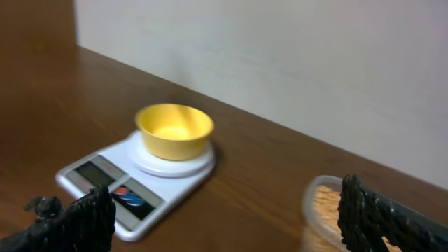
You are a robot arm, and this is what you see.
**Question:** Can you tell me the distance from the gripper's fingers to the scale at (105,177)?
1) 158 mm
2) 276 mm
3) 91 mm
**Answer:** 2

